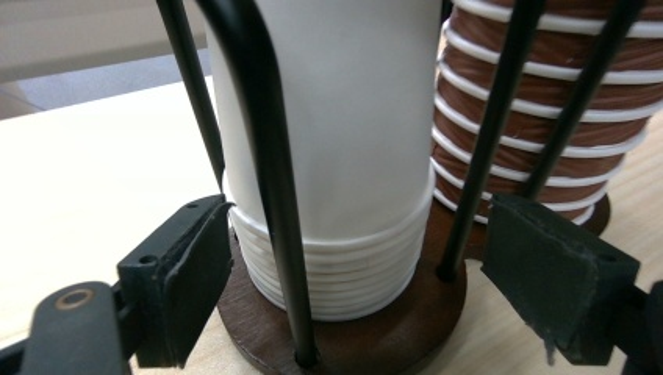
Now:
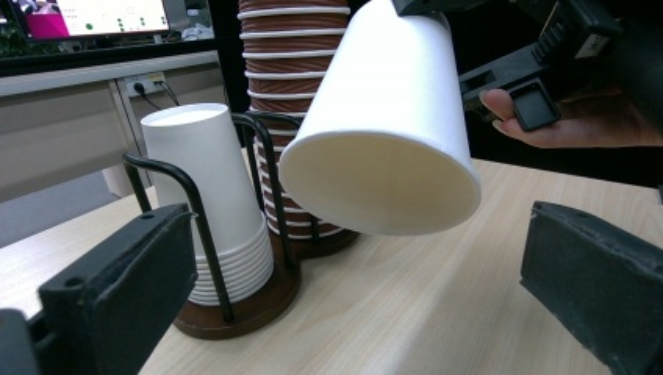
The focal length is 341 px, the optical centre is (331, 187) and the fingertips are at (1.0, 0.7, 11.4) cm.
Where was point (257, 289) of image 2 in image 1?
[371, 311]
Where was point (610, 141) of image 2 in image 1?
out of view
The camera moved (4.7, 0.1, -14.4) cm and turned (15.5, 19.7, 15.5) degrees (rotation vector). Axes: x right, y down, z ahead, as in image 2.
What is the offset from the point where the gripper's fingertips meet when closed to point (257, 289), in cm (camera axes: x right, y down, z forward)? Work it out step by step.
In image 1: (371, 311)
Lens distortion: small
Without the rotation = (371, 311) rotated by (-15.5, -19.7, -15.5) degrees = (301, 428)
Parallax in y = 428 - 289 = 139 px
Pixels from centre = 428 - 187 = 241 px
Depth = (focal length × move down - pixels from centre × move ahead) / parallax = (341 × 0.1 - 241 × (-14.4)) / 139 = (34.1 - (-3470.4)) / 139 = 3504.5 / 139 = 25.2 cm
Right of the camera = (x - centre x) × depth / focal length = (257 - 331) × 25.2 / 341 = -5.5 cm
Down from the camera = (y - centre y) × depth / focal length = (289 - 187) × 25.2 / 341 = 7.5 cm
From the fingertips = (right, down, depth) - fingertips = (-5.5, 7.5, 25.2) - (1.0, 0.7, 11.4) = (-6.5, 6.8, 13.8) cm
Between the fingers? no
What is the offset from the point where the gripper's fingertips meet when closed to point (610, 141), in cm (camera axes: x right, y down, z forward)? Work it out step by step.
In image 1: out of view, so can't triangulate
Depth by eye ≈ 17.9 cm
Right of the camera ≈ 14.9 cm
Down from the camera ≈ -2.5 cm
From the fingertips = (right, down, depth) - fingertips = (14.9, -2.5, 17.9) - (1.0, 0.7, 11.4) = (13.9, -3.2, 6.5) cm
Between the fingers? no
